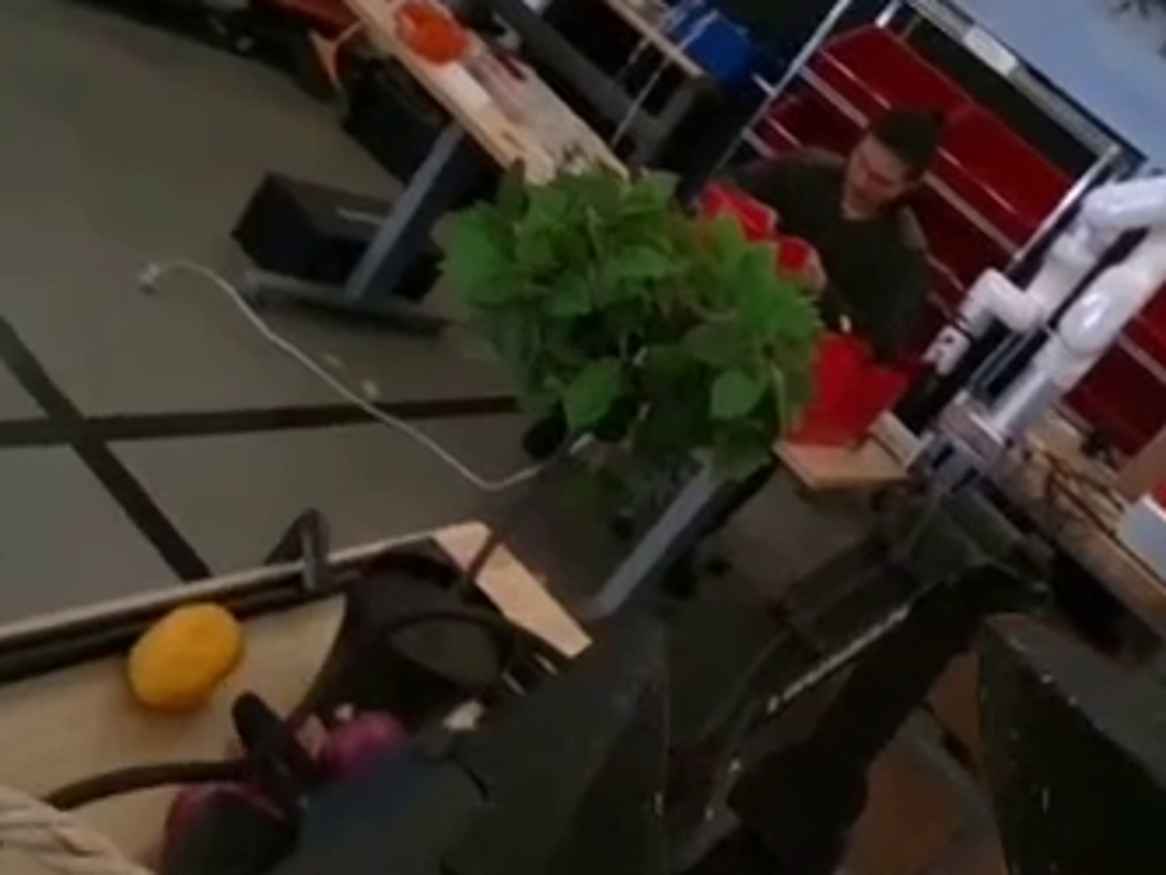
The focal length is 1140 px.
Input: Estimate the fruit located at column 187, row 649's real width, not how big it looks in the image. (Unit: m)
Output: 0.070 m, roughly.
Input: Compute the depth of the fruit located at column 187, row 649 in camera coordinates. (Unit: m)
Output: It's roughly 0.680 m from the lens.
